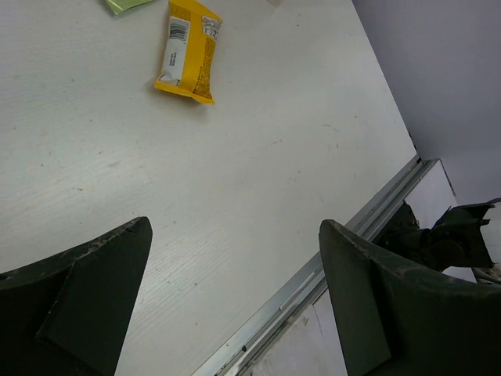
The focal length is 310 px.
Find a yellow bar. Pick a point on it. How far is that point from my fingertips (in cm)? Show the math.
Where the fingertips would meet: at (233, 225), depth ~ 14.9 cm
Yellow bar: at (189, 51), depth ~ 32.1 cm
Ahead = object depth - fingertip depth = 32.1 - 14.9 = 17.2 cm
Right of the fingertips ~ -5.3 cm
Down from the fingertips ~ -16.3 cm
Distance = sqrt(ahead**2 + right**2 + down**2) = sqrt(17.2**2 + (-5.3)**2 + (-16.3)**2) = 24.3 cm
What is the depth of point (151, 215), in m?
0.29
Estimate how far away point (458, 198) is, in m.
0.68
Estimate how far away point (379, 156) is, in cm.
53.8
